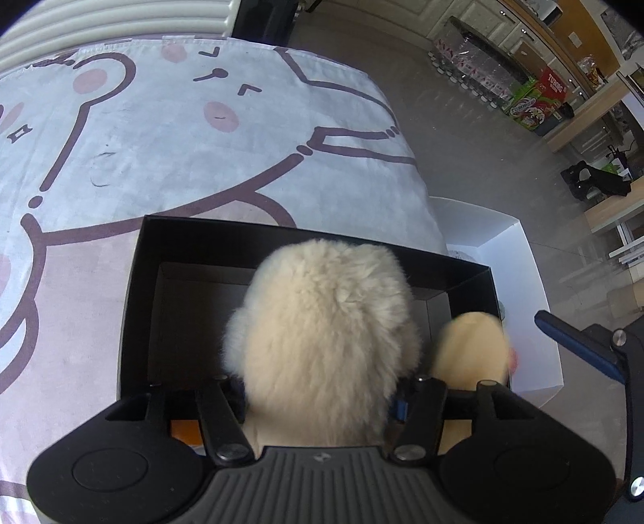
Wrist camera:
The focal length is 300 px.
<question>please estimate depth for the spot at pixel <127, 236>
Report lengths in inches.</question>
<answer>About 6.5 in</answer>
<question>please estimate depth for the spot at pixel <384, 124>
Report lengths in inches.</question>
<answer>About 11.8 in</answer>
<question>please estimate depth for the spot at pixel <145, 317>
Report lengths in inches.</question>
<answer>About 4.8 in</answer>
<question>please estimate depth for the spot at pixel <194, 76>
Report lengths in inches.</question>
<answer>About 9.0 in</answer>
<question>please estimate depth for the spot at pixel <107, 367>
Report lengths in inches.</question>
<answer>About 5.5 in</answer>
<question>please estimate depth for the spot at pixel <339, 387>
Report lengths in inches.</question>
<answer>About 4.3 in</answer>
